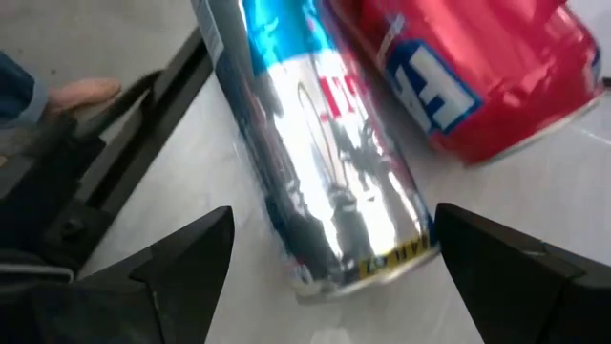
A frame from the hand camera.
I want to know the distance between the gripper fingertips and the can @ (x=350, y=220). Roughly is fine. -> 0.02 m.
